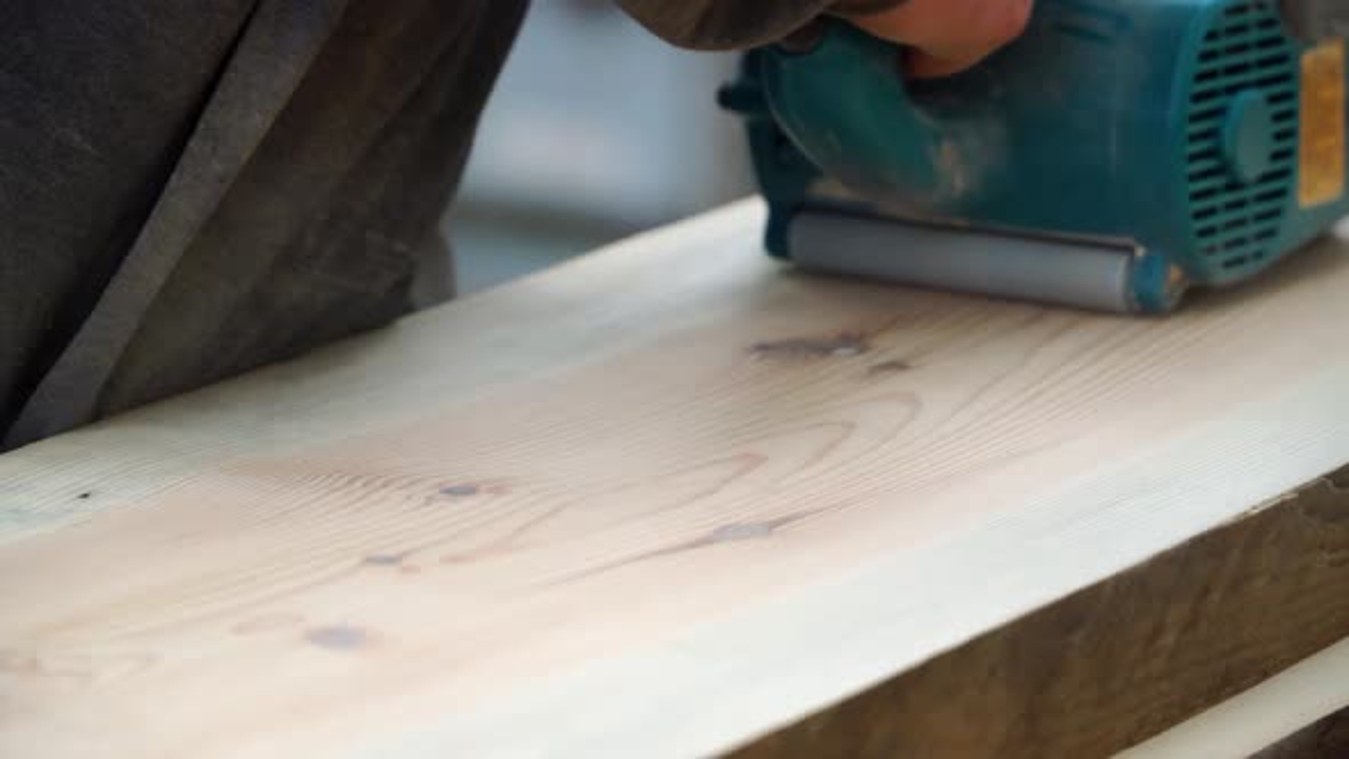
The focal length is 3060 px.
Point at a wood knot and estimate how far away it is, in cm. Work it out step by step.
Pixel: (815, 348)
Edges: (751, 350), (869, 344)
Span in pixels = sqrt((869 - 751)**2 + (350 - 344)**2) = 118 px
Real span ~ 5.0 cm
Distance = focal length * real span / span in pixels = 3060 * 5.0 / 118 = 129.7 cm
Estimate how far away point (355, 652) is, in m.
1.004
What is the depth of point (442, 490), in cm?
113.0
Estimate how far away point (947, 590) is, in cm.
102.1
